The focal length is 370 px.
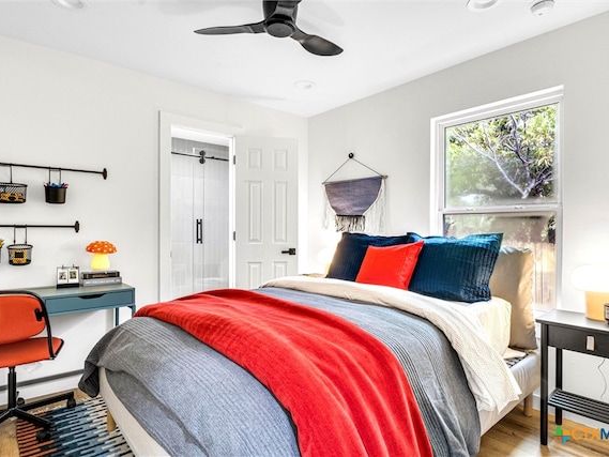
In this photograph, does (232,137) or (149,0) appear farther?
(232,137)

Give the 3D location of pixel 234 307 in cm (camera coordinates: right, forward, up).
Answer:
(-34, 182, -39)

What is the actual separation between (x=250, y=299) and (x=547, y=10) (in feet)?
7.93

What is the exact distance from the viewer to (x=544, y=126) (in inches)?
102

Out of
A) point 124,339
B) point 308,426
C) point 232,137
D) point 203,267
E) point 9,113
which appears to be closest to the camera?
point 308,426

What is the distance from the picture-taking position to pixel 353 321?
164cm

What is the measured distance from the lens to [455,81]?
2986 millimetres

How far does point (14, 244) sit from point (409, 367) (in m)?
2.71

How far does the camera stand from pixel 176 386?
124cm

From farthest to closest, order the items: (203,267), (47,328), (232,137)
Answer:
(203,267) → (232,137) → (47,328)

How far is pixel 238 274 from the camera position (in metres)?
3.72

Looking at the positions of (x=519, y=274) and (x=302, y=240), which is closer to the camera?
(x=519, y=274)

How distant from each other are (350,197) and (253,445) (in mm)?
3047

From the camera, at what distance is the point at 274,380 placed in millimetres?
1137

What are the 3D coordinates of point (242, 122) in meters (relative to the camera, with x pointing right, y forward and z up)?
(-0.64, 3.81, 1.10)

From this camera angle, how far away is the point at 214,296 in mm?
2125

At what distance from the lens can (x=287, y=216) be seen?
3.90 meters

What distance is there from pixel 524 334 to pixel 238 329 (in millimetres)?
1888

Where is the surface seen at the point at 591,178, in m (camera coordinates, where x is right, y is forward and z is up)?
(1.76, 2.28, 0.31)

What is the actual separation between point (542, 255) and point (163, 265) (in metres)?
2.97

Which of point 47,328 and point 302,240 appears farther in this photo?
point 302,240

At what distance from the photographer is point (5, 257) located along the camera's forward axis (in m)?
2.53

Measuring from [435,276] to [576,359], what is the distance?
104 centimetres
